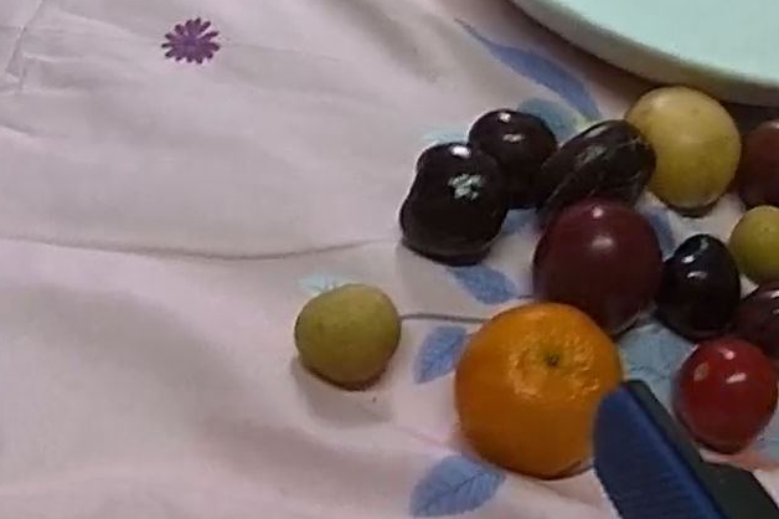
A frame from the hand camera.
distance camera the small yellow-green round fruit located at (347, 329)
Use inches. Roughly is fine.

It's about 8 inches away.

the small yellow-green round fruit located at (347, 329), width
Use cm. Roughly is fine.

3 centimetres, roughly.

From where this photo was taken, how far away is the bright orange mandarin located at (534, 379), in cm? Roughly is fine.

Around 17 centimetres.

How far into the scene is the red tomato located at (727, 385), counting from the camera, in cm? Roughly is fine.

I'd say 17 centimetres.

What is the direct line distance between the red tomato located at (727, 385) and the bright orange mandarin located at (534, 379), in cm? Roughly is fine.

Roughly 6 centimetres in a straight line.

